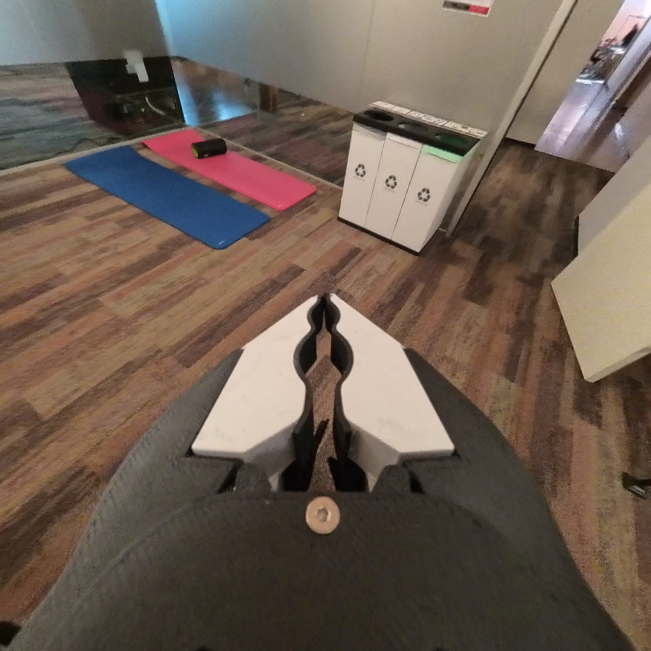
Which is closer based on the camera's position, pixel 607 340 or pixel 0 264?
pixel 607 340

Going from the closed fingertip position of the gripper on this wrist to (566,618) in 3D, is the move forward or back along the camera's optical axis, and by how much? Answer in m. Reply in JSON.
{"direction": "back", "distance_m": 0.113}

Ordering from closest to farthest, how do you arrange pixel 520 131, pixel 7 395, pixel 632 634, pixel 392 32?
pixel 632 634 < pixel 7 395 < pixel 392 32 < pixel 520 131

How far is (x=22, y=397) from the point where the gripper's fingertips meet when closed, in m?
1.72

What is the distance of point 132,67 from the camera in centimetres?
270.4

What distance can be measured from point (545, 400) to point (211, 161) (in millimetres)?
3442

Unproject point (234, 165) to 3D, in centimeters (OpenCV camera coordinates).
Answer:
(-93.6, -164.7, 281.9)

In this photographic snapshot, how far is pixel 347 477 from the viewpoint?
3.533 ft

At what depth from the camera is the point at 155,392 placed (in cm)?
127.7

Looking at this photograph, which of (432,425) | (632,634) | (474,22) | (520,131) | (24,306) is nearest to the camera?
(432,425)

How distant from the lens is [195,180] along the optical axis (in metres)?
2.53

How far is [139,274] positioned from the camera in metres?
1.74

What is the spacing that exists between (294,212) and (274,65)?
1297 mm

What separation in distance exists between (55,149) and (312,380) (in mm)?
3413

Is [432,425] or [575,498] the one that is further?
[575,498]

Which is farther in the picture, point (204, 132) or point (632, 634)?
point (204, 132)

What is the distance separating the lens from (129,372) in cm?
132.3

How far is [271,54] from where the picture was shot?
7.721 feet

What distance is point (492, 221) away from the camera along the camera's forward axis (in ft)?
8.91

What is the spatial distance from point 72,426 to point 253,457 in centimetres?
156.0

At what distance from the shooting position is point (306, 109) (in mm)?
4339

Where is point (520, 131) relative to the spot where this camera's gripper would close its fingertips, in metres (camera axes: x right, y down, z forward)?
(3.064, -3.033, 4.137)

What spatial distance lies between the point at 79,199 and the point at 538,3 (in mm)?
3250

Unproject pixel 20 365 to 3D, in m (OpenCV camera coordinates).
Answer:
(-1.434, 0.187, 1.283)

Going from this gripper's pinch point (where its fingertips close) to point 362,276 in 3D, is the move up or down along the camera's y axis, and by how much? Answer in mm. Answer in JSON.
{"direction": "up", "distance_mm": 335}

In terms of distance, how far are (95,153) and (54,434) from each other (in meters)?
2.83

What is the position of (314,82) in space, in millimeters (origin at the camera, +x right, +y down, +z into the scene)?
(-90, -2050, 2305)
